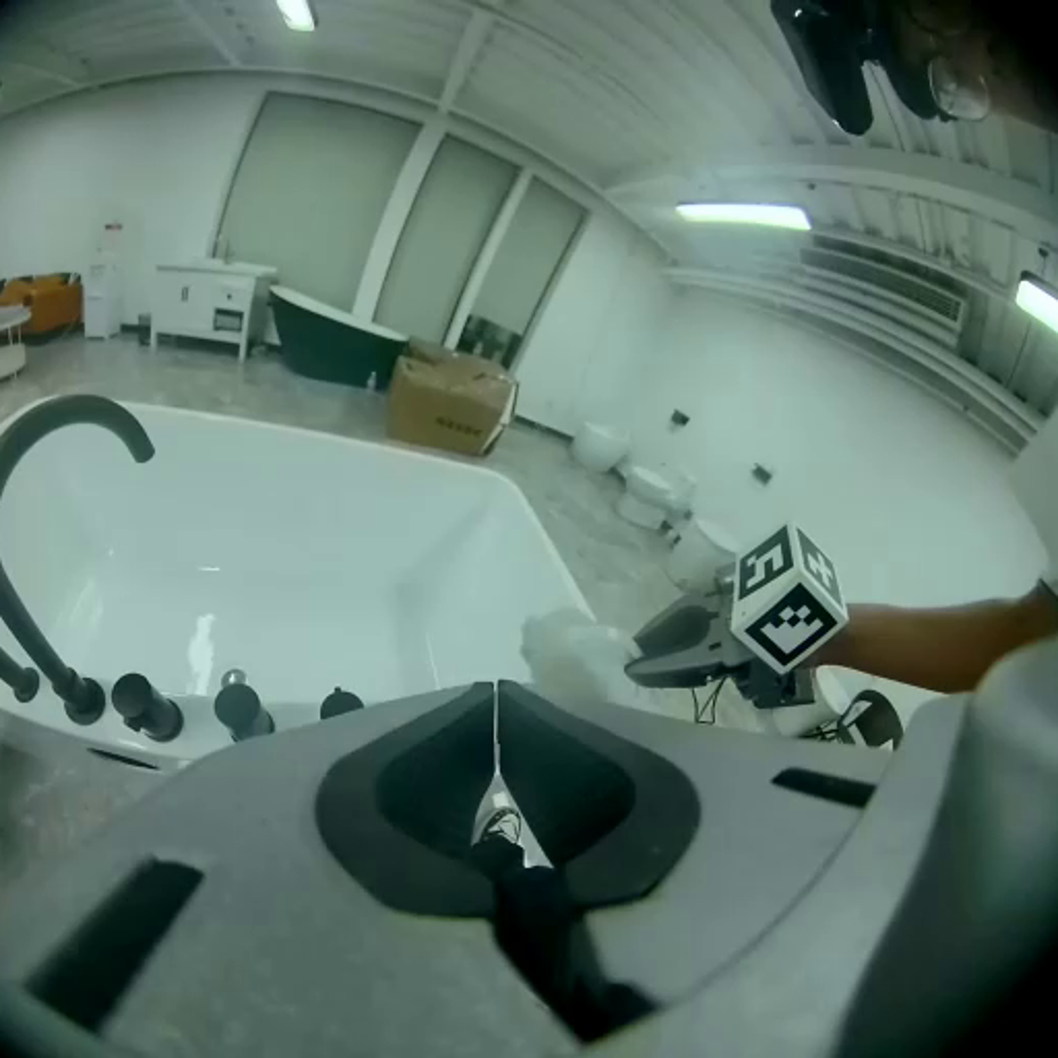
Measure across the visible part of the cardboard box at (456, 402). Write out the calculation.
Actual span ≈ 87.9 cm
Edge pixels: (391, 386), (511, 416)
Apparent span = √((511 - 391)² + (416 - 386)²) = 124 px
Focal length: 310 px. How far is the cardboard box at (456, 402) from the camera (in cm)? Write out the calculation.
Depth = focal length · actual span / apparent span = 310 · 87.9 / 124 = 219.8 cm
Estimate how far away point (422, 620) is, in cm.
96.7
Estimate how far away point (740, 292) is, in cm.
212.0
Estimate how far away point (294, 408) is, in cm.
195.5
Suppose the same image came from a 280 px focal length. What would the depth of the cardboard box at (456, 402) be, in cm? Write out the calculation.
Depth = focal length · actual span / apparent span = 280 · 87.9 / 124 = 198.5 cm
